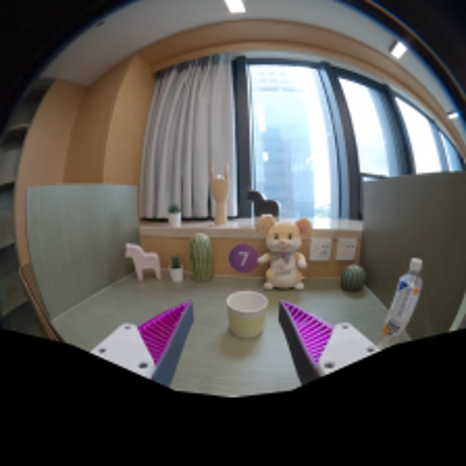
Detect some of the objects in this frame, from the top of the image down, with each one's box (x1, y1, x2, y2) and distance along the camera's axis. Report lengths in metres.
gray curtain: [139, 54, 237, 218], 0.944 m
wooden hand model: [210, 162, 229, 225], 0.781 m
black horse figurine: [248, 189, 279, 218], 0.731 m
small potted plant: [169, 204, 181, 227], 0.755 m
green cactus: [169, 204, 181, 214], 0.757 m
mouse plush toy: [256, 214, 312, 289], 0.565 m
round green cactus: [189, 233, 212, 281], 0.650 m
white wall socket: [310, 237, 333, 262], 0.644 m
white wall socket: [335, 239, 358, 260], 0.625 m
purple round sticker: [229, 243, 258, 273], 0.712 m
pink horse figurine: [125, 243, 160, 281], 0.659 m
small potted plant: [169, 254, 183, 283], 0.665 m
green cactus: [171, 254, 181, 268], 0.678 m
round green cactus: [341, 264, 366, 291], 0.512 m
white paper cup: [227, 291, 268, 337], 0.430 m

